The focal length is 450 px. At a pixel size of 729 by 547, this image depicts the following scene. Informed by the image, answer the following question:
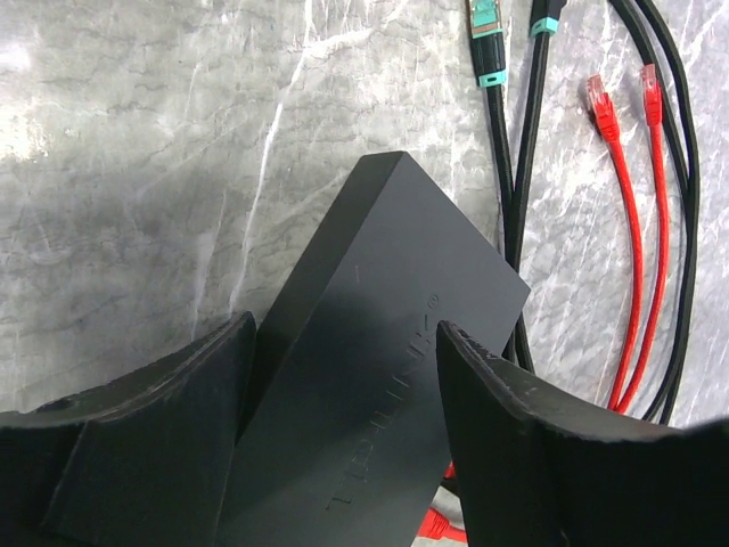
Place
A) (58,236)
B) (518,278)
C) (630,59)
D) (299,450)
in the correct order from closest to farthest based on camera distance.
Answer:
1. (58,236)
2. (299,450)
3. (518,278)
4. (630,59)

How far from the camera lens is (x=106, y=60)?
119 mm

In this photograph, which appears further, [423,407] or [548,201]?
[548,201]

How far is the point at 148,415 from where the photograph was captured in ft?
0.255

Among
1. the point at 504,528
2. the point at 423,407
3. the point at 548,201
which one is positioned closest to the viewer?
the point at 504,528

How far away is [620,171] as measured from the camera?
0.289 meters

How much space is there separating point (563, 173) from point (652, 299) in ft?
0.557

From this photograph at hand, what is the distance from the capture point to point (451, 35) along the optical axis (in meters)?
0.190

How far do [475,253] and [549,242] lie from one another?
100 millimetres

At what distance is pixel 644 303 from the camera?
346 mm

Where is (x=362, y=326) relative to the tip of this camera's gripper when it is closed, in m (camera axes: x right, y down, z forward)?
(0.006, -0.001, 0.002)

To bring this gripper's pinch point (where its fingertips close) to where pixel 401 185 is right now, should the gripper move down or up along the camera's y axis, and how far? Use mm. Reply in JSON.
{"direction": "up", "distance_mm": 49}

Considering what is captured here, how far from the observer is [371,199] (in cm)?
14.9

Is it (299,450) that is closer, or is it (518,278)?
(299,450)

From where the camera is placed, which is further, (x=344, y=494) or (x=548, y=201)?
(x=548, y=201)

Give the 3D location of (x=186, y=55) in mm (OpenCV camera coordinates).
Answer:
(-52, -65, 131)

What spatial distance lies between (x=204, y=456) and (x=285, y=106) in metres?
0.111

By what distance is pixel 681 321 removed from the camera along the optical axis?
0.391 meters

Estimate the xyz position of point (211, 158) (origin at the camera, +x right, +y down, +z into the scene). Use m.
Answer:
(-0.047, -0.037, 0.139)

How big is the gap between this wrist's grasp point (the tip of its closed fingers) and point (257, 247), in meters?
0.041

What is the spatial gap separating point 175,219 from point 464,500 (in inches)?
4.45

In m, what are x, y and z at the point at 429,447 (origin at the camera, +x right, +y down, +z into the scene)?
(0.027, 0.069, 0.180)

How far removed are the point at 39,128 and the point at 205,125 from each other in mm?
43

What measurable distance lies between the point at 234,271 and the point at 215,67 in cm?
6.4

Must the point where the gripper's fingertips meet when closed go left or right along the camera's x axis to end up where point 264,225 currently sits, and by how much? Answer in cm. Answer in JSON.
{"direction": "left", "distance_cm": 2.8}

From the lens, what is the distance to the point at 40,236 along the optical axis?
0.381 ft

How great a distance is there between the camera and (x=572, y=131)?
0.254 metres
